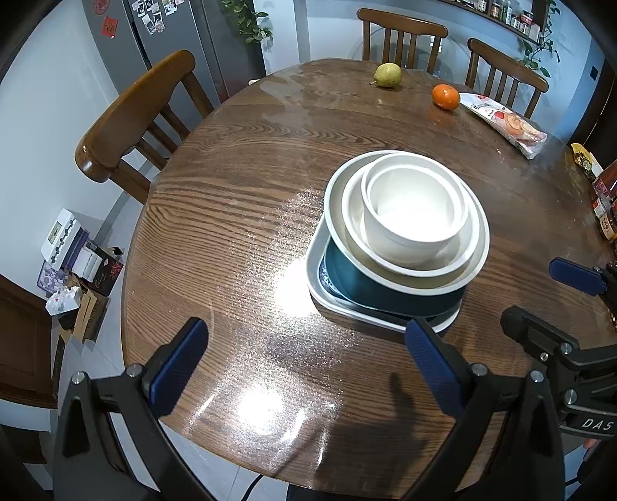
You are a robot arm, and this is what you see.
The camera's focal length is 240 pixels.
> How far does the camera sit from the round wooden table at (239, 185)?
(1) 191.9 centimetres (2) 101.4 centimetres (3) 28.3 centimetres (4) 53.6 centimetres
3
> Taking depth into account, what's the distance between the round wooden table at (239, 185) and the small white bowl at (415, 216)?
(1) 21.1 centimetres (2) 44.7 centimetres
1
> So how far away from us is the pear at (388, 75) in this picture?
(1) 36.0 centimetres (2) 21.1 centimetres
1
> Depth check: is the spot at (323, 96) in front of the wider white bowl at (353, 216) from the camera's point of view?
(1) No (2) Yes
1
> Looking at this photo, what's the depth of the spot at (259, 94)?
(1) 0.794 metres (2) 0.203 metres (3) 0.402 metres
3
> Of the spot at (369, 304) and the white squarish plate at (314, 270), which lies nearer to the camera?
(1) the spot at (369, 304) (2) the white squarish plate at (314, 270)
1
